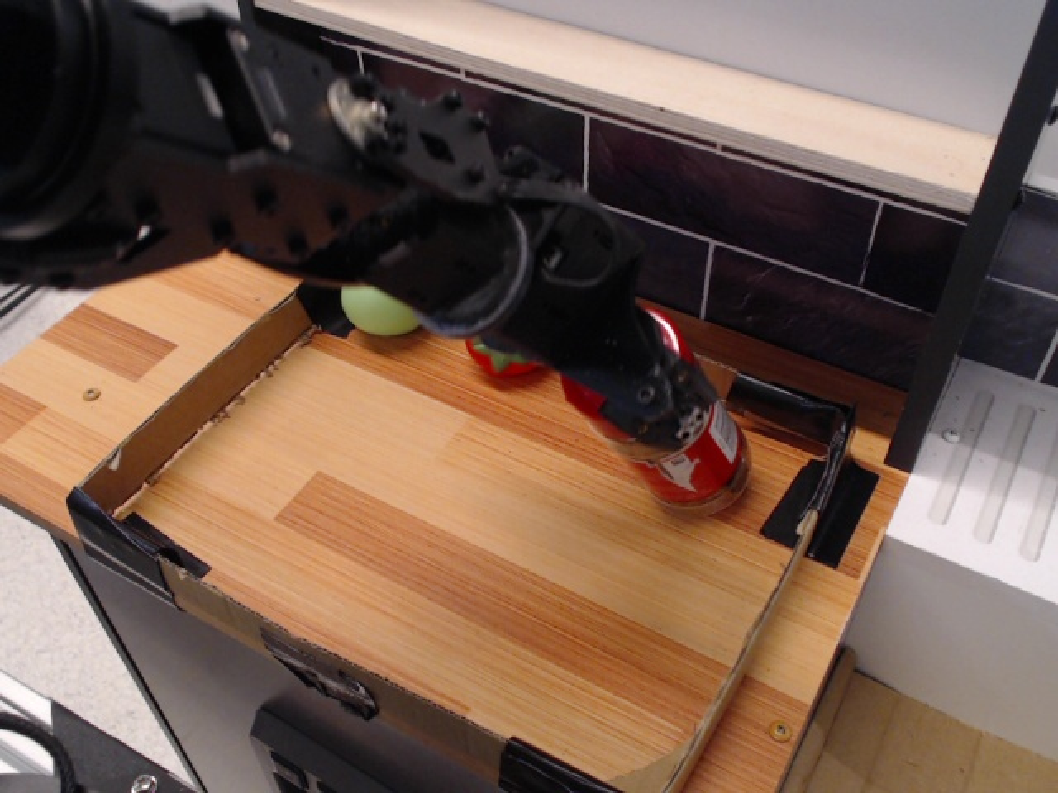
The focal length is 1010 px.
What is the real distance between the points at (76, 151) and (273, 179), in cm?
4.2
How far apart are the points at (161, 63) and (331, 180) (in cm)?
3.9
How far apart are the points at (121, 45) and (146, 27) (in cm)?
3.2
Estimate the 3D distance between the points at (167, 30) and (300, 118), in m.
0.028
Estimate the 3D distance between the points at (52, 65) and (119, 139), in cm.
1.4
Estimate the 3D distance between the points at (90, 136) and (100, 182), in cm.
0.9
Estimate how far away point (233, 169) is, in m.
0.183
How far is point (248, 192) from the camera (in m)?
0.193
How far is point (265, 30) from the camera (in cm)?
20.4
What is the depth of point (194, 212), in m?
0.192
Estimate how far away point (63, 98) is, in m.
0.146
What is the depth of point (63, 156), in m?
0.153
